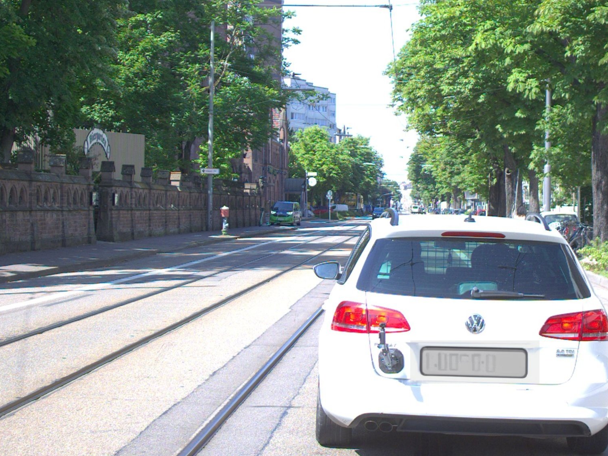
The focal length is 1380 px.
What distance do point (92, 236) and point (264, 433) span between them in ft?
120

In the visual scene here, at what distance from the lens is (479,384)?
7.10 metres

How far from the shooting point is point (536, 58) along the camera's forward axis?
4069cm

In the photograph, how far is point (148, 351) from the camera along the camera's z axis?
14.3 meters

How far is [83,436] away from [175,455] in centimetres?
92

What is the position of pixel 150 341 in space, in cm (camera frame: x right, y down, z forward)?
(-172, 126, 1539)

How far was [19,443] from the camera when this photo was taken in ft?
28.6

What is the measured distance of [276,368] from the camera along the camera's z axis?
1297 cm

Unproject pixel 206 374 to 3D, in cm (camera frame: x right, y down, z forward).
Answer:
(-86, 129, 1220)

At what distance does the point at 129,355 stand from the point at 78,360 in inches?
38.6

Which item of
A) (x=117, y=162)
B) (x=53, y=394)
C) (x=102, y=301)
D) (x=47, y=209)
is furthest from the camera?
(x=117, y=162)

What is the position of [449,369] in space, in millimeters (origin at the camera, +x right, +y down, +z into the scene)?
(760, 731, 7199)

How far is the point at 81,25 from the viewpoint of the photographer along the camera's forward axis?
157 ft

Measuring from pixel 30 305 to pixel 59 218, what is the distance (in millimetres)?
21261

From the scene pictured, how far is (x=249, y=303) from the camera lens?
2122 cm

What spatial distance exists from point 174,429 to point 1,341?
20.8ft

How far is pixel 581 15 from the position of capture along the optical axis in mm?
27549

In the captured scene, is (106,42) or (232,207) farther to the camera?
(232,207)

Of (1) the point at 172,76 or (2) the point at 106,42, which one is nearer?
(2) the point at 106,42

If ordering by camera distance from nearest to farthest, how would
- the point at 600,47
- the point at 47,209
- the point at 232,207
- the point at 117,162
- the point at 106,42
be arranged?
the point at 600,47
the point at 47,209
the point at 106,42
the point at 117,162
the point at 232,207

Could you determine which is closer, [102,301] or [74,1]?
[102,301]

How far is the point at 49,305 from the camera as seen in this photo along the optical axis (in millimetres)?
20285

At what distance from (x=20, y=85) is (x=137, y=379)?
3735 centimetres
